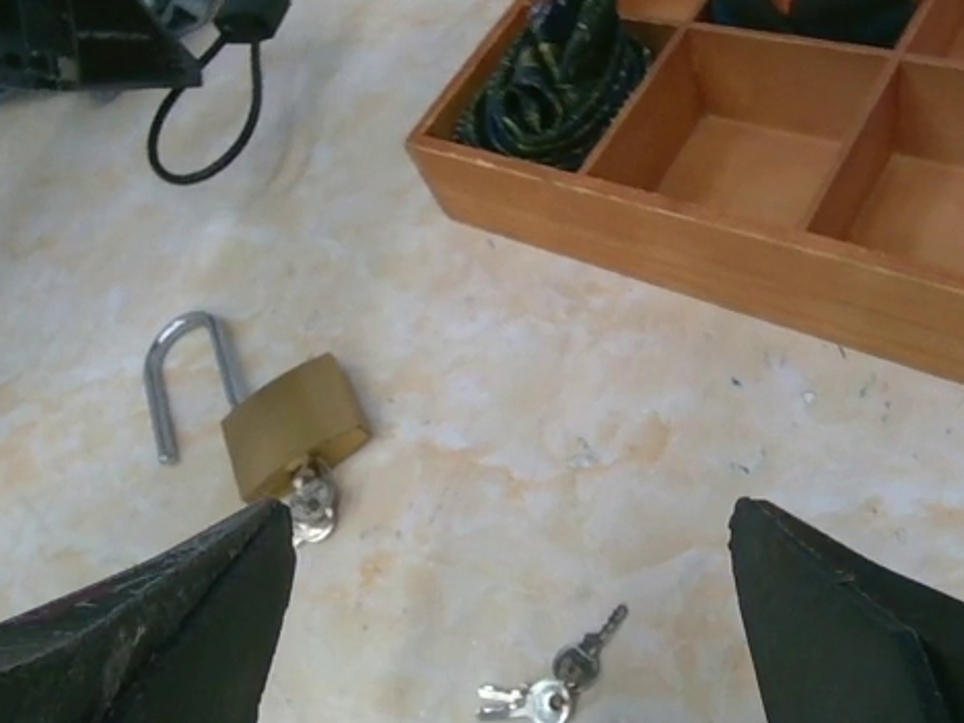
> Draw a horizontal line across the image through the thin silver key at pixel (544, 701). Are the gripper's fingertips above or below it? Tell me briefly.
In the image, the gripper's fingertips are above the thin silver key at pixel (544, 701).
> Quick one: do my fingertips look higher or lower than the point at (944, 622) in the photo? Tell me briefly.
In the photo, the fingertips appear higher than the point at (944, 622).
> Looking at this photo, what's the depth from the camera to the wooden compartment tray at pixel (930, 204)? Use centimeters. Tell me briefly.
The wooden compartment tray sits about 29.6 cm away.
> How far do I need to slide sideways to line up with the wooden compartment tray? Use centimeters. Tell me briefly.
From here, 14.9 cm to the right.
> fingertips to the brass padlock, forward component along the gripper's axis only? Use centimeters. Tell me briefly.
About 12.1 cm along the axis.
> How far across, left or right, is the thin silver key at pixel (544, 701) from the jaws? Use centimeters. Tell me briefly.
Should be 0.6 cm to the right.
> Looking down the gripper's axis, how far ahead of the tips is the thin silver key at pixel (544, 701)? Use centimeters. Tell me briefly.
The thin silver key at pixel (544, 701) is 1.3 cm ahead.
